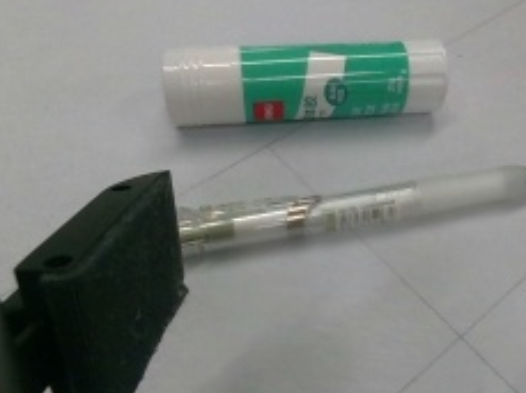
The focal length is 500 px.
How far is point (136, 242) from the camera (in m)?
0.087
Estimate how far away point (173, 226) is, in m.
0.105
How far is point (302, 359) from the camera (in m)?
0.138
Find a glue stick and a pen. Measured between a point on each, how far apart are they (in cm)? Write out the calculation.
Glue stick: at (233, 83), depth ~ 16.4 cm
Pen: at (226, 224), depth ~ 14.9 cm
Offset across the image ~ 4.7 cm
Depth offset = 16.4 - 14.9 = 1.5 cm
Total distance = sqrt(offset across the image**2 + depth offset**2) = sqrt(4.7**2 + 1.5**2) = 4.9 cm
